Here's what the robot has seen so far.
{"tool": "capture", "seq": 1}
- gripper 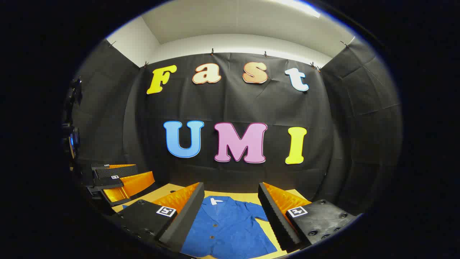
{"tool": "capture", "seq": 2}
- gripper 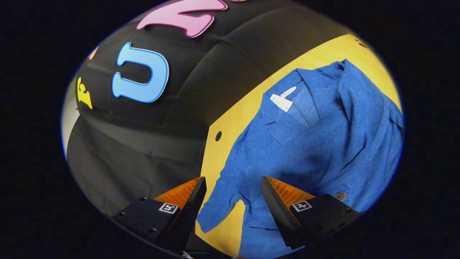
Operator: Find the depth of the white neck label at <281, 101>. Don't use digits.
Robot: Thirty centimetres
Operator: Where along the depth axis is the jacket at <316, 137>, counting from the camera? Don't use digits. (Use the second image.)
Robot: Eighteen centimetres
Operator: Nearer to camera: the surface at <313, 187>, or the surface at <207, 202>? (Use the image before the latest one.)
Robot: The surface at <207, 202>
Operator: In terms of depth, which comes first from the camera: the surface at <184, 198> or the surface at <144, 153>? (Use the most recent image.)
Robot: The surface at <184, 198>
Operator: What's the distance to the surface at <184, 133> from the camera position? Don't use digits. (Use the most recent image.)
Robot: Sixty-seven centimetres
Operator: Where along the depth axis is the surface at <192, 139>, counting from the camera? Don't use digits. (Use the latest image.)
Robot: Seventy centimetres
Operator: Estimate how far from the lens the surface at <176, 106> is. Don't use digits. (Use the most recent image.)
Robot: Forty-nine centimetres
